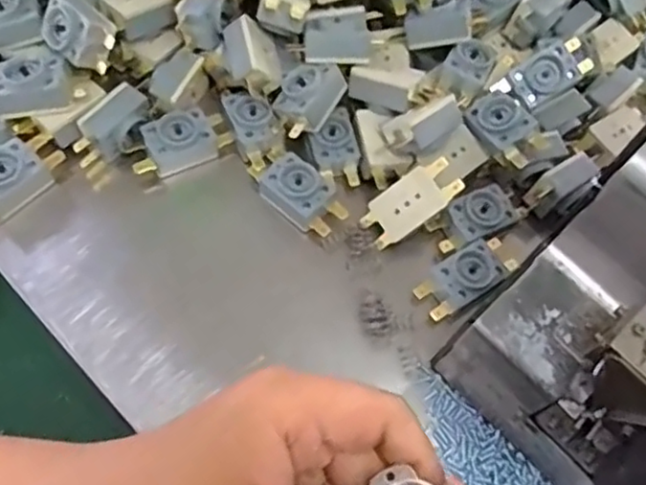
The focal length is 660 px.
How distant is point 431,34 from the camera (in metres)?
0.39

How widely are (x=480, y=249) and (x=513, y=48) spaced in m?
0.14

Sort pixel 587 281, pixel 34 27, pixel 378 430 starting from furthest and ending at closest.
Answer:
pixel 34 27, pixel 587 281, pixel 378 430

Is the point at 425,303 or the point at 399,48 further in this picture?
the point at 399,48

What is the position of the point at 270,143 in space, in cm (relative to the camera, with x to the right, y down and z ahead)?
(-3.0, -5.7, 37.9)

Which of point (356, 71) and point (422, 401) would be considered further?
point (356, 71)

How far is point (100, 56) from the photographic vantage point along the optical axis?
36.2cm

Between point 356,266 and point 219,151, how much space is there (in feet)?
0.35

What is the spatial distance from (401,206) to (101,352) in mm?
172

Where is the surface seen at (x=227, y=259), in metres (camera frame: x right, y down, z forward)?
(-0.053, 0.009, 0.364)

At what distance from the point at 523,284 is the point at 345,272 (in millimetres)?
109

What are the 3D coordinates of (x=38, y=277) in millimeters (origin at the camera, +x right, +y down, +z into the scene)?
(-148, 18, 347)

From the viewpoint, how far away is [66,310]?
34.0cm

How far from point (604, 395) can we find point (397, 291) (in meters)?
0.12

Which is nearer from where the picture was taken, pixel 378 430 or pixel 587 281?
pixel 378 430

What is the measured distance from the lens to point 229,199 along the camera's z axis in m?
0.38

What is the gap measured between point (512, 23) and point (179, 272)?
0.820ft

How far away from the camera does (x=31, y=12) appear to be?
368mm

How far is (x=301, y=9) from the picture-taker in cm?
37.0

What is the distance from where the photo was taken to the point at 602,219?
25.7 cm

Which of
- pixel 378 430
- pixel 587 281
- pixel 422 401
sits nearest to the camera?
pixel 378 430

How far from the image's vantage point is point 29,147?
0.36 metres

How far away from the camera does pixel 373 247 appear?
1.189 feet
